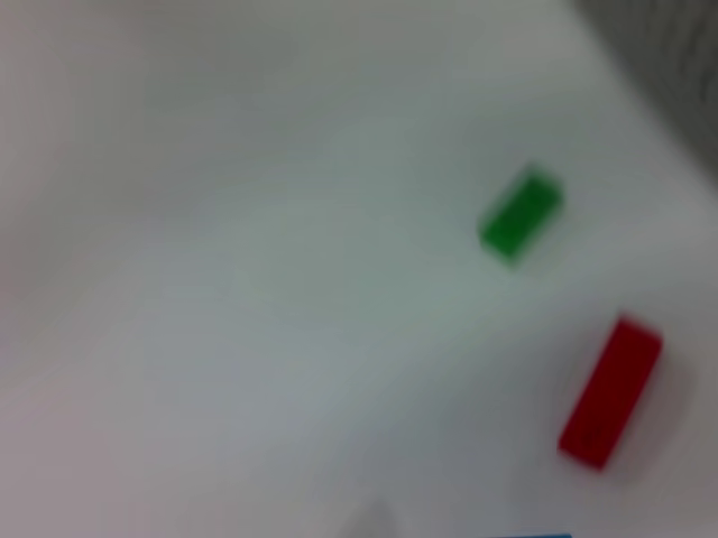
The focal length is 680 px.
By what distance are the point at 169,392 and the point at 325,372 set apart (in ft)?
0.187

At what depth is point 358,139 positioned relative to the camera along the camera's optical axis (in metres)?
0.270

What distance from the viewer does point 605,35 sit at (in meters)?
0.265

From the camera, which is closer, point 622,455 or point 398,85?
point 622,455

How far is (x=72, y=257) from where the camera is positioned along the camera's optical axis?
26.9cm

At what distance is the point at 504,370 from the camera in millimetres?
233

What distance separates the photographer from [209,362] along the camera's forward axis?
0.248 metres

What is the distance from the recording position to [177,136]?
28.0cm

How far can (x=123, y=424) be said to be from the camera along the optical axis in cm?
24.4

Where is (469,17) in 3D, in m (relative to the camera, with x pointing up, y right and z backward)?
(0.104, 0.043, -0.281)

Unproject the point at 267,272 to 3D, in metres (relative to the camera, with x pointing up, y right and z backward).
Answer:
(-0.001, -0.037, -0.256)

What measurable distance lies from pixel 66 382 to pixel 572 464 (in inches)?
7.11

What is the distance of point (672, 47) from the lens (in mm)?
226

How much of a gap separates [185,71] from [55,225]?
0.084 metres

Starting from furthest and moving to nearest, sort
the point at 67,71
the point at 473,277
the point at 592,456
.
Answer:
the point at 67,71
the point at 473,277
the point at 592,456

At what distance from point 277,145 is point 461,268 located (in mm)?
90

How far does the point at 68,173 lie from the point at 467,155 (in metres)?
0.162

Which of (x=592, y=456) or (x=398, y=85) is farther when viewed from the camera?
(x=398, y=85)

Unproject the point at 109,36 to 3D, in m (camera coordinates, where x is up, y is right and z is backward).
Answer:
(0.103, -0.113, -0.301)

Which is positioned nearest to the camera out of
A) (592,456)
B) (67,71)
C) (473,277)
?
(592,456)

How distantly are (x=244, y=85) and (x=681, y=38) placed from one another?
165 mm

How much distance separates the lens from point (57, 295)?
264 mm
